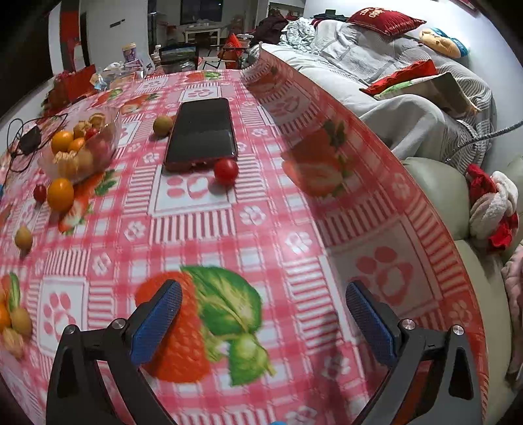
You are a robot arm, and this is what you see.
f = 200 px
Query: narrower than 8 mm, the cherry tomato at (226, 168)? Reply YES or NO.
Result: NO
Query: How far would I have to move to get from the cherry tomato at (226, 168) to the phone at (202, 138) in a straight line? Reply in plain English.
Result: 67 mm or so.
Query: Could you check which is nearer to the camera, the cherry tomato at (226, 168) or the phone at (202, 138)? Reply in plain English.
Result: The cherry tomato is closest.
